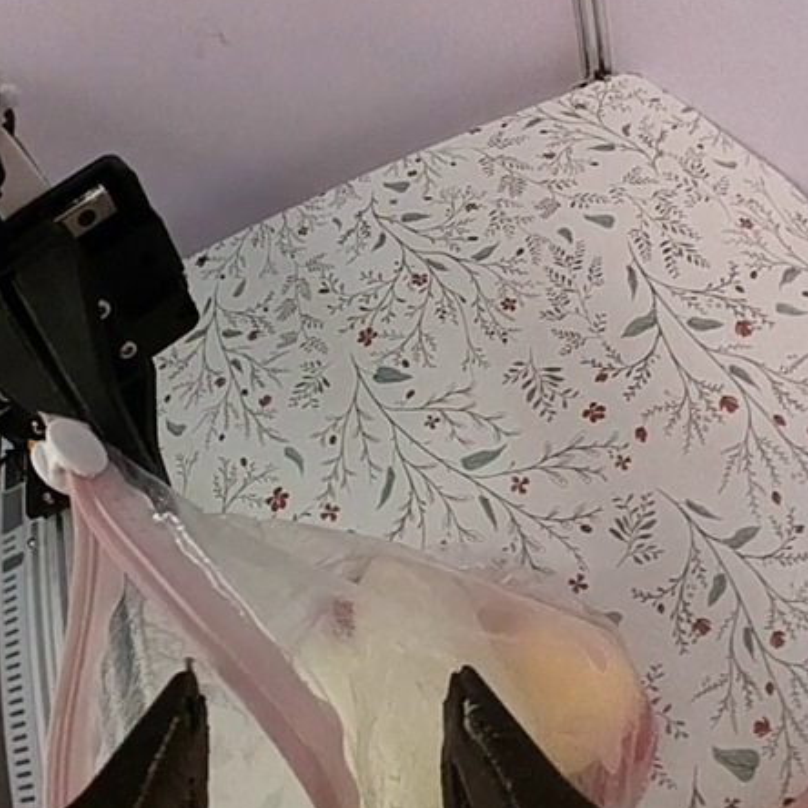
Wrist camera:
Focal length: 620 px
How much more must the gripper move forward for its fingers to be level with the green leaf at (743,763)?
0.070 m.
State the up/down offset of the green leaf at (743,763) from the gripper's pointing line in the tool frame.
Down 0.224 m.
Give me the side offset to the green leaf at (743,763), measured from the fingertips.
Right 0.249 m.
